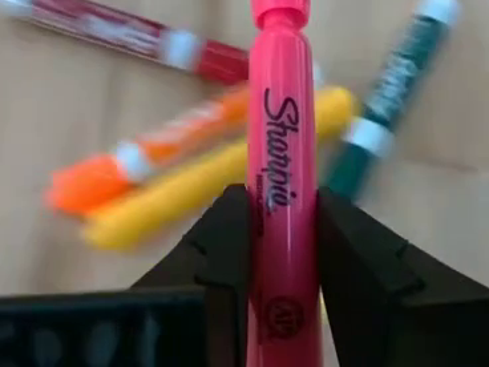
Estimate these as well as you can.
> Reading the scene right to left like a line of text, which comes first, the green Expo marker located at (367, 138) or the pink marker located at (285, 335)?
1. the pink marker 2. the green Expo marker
2
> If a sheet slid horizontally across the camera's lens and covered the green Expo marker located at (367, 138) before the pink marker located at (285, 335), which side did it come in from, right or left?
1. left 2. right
2
